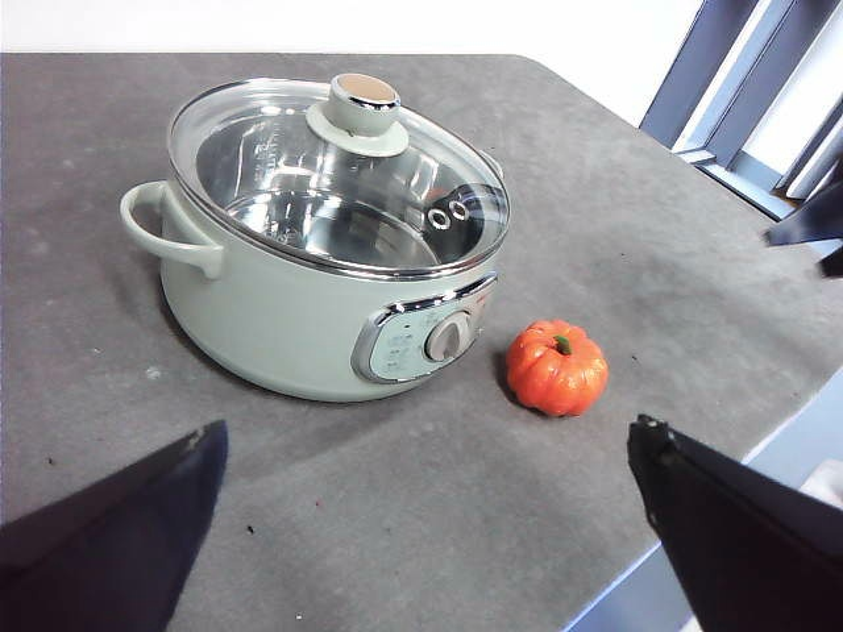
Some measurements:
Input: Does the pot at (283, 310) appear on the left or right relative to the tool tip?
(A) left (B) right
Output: A
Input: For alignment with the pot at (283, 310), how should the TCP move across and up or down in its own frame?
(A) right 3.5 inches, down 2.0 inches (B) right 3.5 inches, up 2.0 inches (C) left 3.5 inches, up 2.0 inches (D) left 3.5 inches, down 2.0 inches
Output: D
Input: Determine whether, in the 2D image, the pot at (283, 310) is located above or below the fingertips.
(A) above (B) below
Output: A
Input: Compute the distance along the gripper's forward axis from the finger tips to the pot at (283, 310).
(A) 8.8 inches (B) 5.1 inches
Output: A
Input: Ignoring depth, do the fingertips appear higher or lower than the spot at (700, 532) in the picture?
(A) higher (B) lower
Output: A
